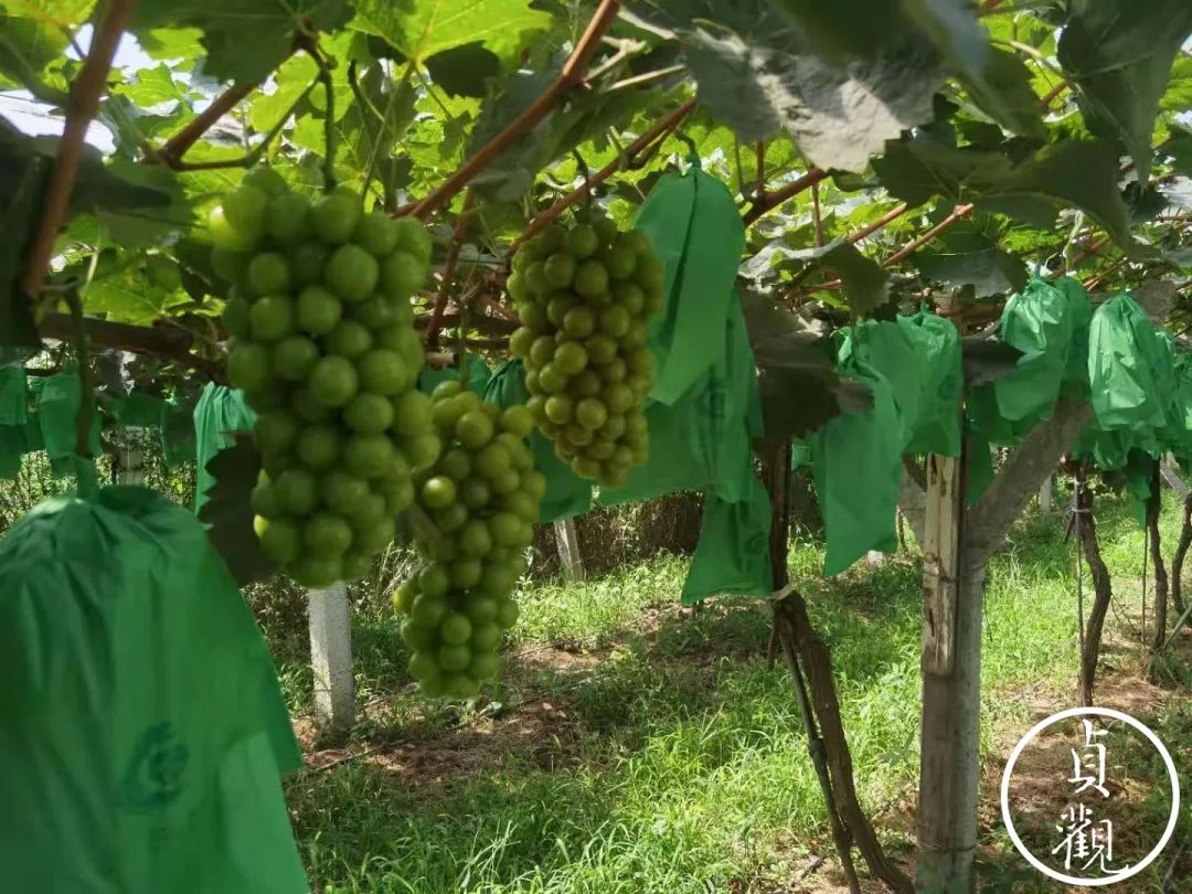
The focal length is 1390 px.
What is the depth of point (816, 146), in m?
0.692
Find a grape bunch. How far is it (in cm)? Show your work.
Position in the image: (325, 369)
Opposite edges: (274, 172), (349, 579)
Apparent span = sqrt((349 - 274)**2 + (579 - 172)**2) = 414 px
Real span ~ 20.6 cm
Depth = focal length * real span / apparent span = 1390 * 20.6 / 414 = 69.2 cm
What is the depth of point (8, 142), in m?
0.683
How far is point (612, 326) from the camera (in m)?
0.900
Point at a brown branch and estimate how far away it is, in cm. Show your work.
Position in the image: (605, 173)
Opposite edges: (509, 249), (693, 104)
Apparent span = sqrt((693 - 509)**2 + (249 - 104)**2) = 234 px
Real span ~ 16.8 cm
Depth = focal length * real span / apparent span = 1390 * 16.8 / 234 = 99.8 cm
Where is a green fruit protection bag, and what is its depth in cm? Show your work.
Position in the image: (703, 386)
Opposite edges: (689, 161), (717, 594)
Apparent span = sqrt((717 - 689)**2 + (594 - 161)**2) = 434 px
Real span ~ 33.8 cm
Depth = focal length * real span / apparent span = 1390 * 33.8 / 434 = 108.3 cm
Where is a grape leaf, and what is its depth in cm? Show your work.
Position in the image: (1010, 178)
Opposite edges: (874, 163), (1119, 194)
Apparent span = sqrt((1119 - 874)**2 + (194 - 163)**2) = 247 px
Real span ~ 16.0 cm
Depth = focal length * real span / apparent span = 1390 * 16.0 / 247 = 90.0 cm
